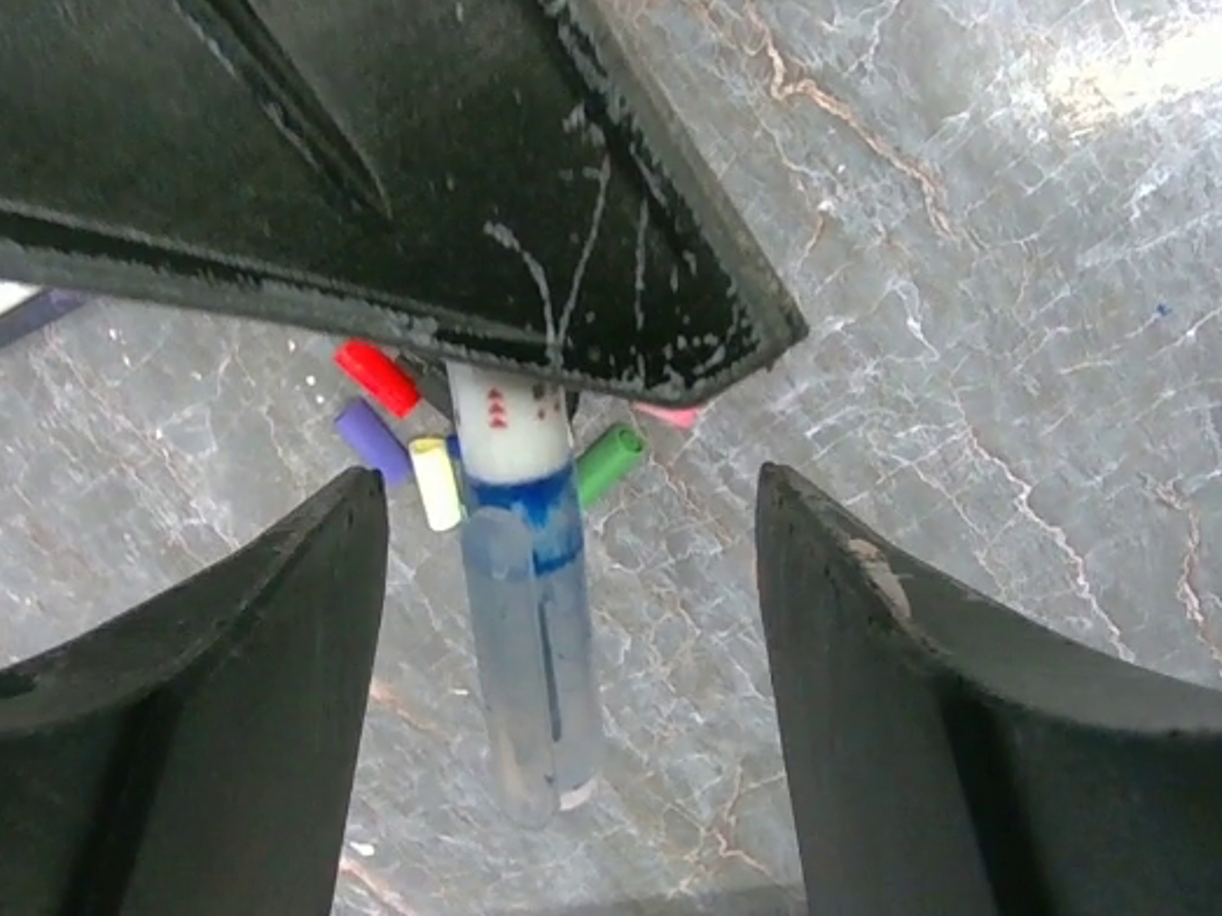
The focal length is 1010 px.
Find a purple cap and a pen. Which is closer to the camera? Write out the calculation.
Purple cap: at (363, 431), depth ≈ 34.0 cm
Pen: at (519, 529), depth ≈ 9.9 cm
Comparison: 9.9 < 34.0
Closer: pen
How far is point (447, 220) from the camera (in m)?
0.082
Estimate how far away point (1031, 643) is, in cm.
8.3
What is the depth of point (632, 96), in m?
0.078
